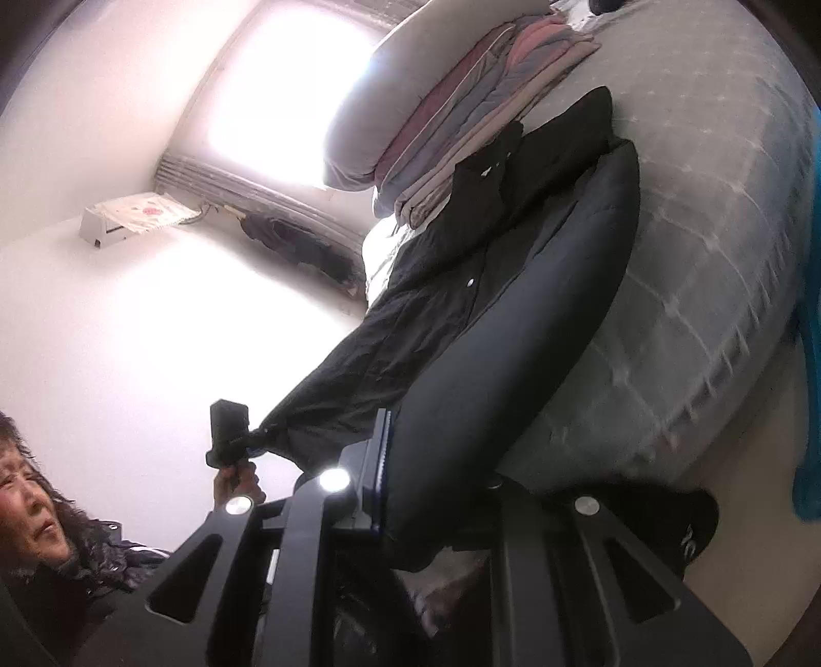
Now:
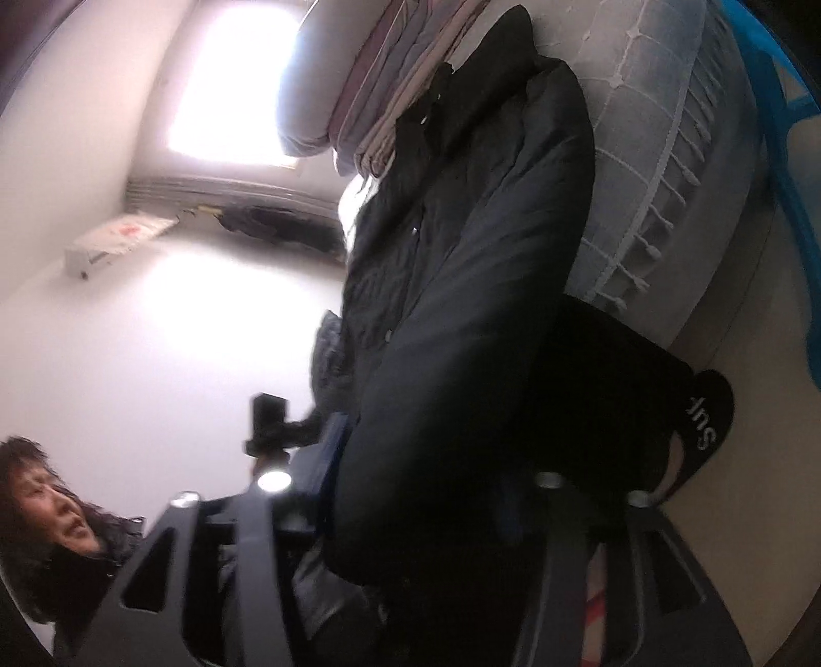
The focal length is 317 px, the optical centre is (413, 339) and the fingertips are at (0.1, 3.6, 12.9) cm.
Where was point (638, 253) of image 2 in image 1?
[681, 418]
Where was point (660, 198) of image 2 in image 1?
[715, 369]
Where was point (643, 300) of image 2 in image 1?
[670, 454]
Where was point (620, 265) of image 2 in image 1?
[664, 429]
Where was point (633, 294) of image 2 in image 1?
[665, 449]
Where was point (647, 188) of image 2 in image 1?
[708, 362]
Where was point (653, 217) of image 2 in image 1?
[703, 386]
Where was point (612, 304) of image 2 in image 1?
[645, 458]
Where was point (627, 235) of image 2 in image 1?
[678, 405]
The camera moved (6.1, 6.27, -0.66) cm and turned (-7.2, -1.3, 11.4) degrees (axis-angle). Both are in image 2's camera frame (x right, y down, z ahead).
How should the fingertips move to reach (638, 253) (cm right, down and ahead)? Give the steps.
Same point in image 1: (681, 418)
Lens distortion: too large to triangulate
Estimated depth ≈ 19.2 cm
Right of the camera ≈ 17.2 cm
Down from the camera ≈ -6.6 cm
From the fingertips = (right, down, depth) - fingertips = (17.2, -6.6, 19.2) - (0.1, 3.6, 12.9) = (17.1, -10.2, 6.3) cm
Between the fingers? no
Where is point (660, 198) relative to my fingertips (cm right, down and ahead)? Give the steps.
Same point in image 1: (715, 369)
Lens distortion: too large to triangulate
Estimated depth ≈ 16.7 cm
Right of the camera ≈ 18.7 cm
Down from the camera ≈ -10.7 cm
From the fingertips = (right, down, depth) - fingertips = (18.7, -10.7, 16.7) - (0.1, 3.6, 12.9) = (18.6, -14.3, 3.8) cm
Between the fingers? no
